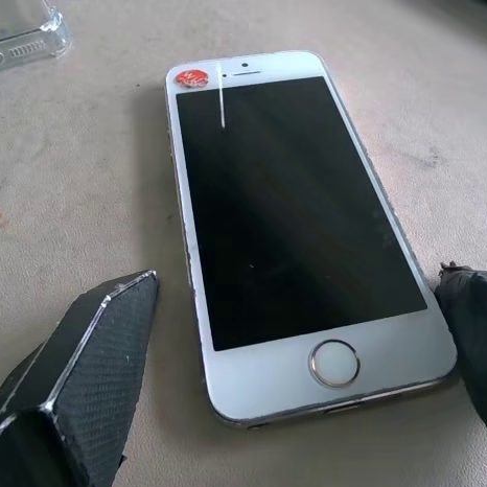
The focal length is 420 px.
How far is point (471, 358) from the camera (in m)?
0.083
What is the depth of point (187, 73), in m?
0.140
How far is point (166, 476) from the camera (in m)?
0.081
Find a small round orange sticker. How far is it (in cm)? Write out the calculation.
Position in the image: (192, 78)
Endpoints: (176, 78), (208, 78)
Size in pixels = 208 - 176 = 32 px
Real size ≈ 1.1 cm
Depth = focal length × real size / size in pixels = 420 × 1.1 / 32 = 14.4 cm
